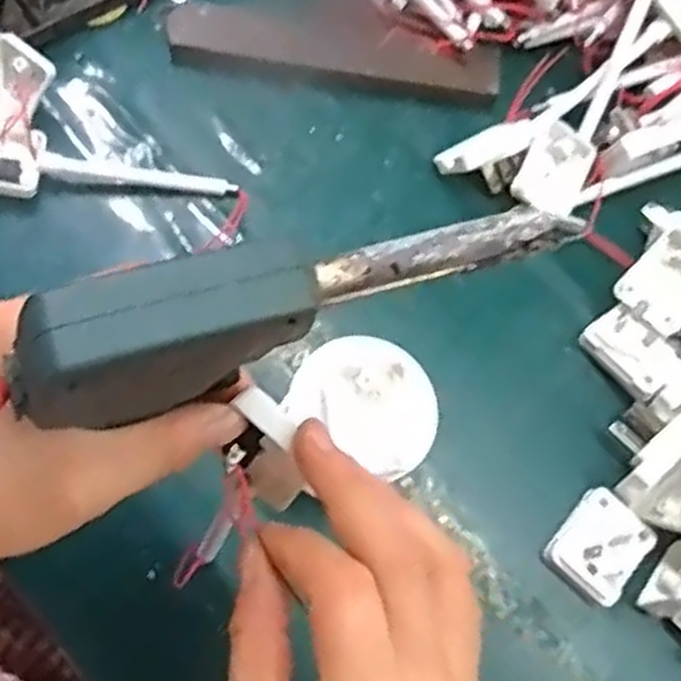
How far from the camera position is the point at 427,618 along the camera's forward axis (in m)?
0.26

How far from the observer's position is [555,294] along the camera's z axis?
492mm

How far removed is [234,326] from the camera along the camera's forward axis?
0.763 ft

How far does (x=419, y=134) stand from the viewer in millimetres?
516

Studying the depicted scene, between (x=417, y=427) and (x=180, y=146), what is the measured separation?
0.22 m

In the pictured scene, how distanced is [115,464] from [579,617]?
0.27 meters

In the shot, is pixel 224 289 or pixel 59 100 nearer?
pixel 224 289

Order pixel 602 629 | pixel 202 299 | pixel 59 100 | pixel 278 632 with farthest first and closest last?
pixel 59 100 → pixel 602 629 → pixel 278 632 → pixel 202 299

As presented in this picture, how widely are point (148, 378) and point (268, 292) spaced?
0.144 ft

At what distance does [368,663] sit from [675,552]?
270mm

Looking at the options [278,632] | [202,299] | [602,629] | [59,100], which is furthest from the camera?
[59,100]

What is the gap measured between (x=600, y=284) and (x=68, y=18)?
1.142ft

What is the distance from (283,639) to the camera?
271 millimetres

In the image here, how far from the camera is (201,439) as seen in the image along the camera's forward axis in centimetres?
28.8

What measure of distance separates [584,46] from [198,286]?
392 millimetres

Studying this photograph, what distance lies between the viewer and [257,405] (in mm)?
294

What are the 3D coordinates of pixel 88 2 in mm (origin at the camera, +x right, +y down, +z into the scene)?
(-152, -205, 489)

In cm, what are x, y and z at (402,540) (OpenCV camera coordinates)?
(1.8, 5.9, 26.5)

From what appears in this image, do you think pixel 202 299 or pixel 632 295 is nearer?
pixel 202 299

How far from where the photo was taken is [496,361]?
1.599 feet

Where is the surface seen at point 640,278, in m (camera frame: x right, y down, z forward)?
(0.158, -0.035, 0.473)

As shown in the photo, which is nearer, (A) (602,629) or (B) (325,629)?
(B) (325,629)

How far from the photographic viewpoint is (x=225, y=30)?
0.51 metres
